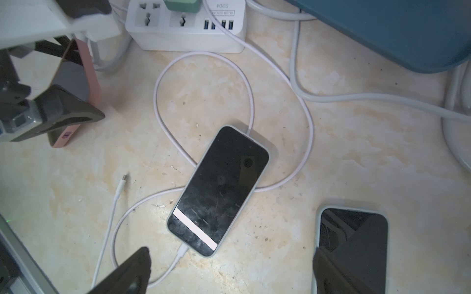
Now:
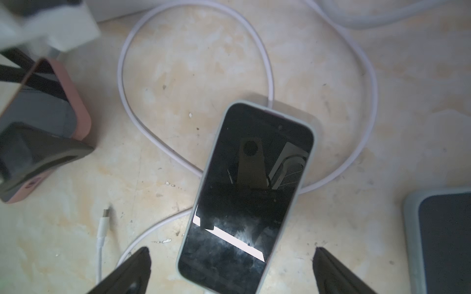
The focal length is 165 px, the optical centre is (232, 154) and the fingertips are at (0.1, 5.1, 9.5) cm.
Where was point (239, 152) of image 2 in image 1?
[222, 156]
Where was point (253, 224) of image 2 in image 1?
[222, 204]
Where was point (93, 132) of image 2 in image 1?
[128, 121]
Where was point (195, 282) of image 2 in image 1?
[177, 235]
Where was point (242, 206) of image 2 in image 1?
[218, 191]
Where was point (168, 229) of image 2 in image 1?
[165, 198]
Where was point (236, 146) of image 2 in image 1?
[220, 152]
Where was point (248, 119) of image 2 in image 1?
[232, 137]
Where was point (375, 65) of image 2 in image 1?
[315, 123]
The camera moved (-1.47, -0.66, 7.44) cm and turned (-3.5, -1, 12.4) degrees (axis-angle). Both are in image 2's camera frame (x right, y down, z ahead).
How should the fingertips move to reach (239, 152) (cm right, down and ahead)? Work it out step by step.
Match in image 1: (222, 156)
Lens distortion: small, but non-square pixels can throw off triangulation
Depth by eye: about 13.4 cm
Right of the camera = (x - centre x) * depth / focal length = (239 - 232) * 13.4 / 165 = 0.6 cm
Down from the camera = (y - centre y) * depth / focal length = (152 - 154) * 13.4 / 165 = -0.2 cm
Offset = (right, down, depth) - fingertips = (0.6, -0.2, 13.4) - (0.1, 5.1, 9.5) = (0.5, -5.3, 3.9) cm
Between the fingers? no
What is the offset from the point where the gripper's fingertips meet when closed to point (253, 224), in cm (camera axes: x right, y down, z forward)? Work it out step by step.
Match in image 1: (222, 204)
Lens distortion: small
Without the rotation = (222, 204) rotated by (3.5, 1, -12.4) degrees = (235, 194)
Shift in y = 194 - 224 = -30 px
Pixels from centre = 194 - 154 = 40 px
Depth = (focal length * move down - pixels from centre * move ahead) / shift = (165 * (-0.66) - 40 * 7.44) / (-30) = (-108.9 - 297.6) / (-30) = -406.5 / (-30) = 13.6 cm
Right of the camera: about 1.7 cm
Down from the camera: about 5.4 cm
Offset = (right, down, depth) - fingertips = (1.7, 5.4, 13.6) - (0.1, 5.1, 9.5) = (1.6, 0.3, 4.1) cm
Between the fingers? no
